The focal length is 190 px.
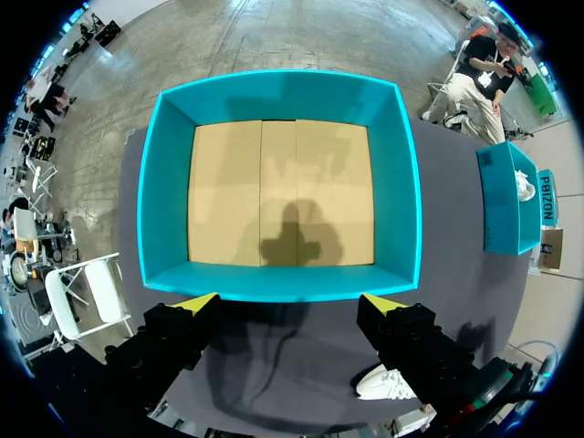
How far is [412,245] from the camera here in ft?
0.703

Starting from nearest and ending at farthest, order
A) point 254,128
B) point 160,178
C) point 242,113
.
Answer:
point 160,178 → point 242,113 → point 254,128

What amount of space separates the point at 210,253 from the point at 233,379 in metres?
0.326

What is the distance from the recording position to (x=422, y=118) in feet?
3.458

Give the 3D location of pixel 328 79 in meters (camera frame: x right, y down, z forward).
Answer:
(0.054, -0.203, 0.214)

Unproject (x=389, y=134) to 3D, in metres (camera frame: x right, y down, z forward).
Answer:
(0.157, -0.142, 0.255)

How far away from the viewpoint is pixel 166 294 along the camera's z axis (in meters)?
0.342

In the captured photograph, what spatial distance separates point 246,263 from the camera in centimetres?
33.9

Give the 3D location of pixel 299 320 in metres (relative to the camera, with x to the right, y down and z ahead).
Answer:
(0.018, 0.190, 0.344)

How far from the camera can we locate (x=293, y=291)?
218 mm

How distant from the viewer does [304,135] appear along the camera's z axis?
33.7 cm

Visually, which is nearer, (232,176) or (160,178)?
(160,178)

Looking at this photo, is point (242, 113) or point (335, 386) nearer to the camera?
point (242, 113)

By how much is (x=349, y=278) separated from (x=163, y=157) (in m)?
0.340

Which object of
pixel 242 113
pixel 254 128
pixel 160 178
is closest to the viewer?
pixel 160 178

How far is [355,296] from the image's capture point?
0.668ft

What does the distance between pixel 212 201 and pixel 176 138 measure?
0.138 meters

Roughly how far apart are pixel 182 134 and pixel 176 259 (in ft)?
0.754

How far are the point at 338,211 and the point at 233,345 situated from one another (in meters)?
0.354

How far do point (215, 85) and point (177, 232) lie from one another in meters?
0.253

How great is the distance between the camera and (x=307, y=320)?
34.4 centimetres

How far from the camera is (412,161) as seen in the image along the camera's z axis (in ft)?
0.673
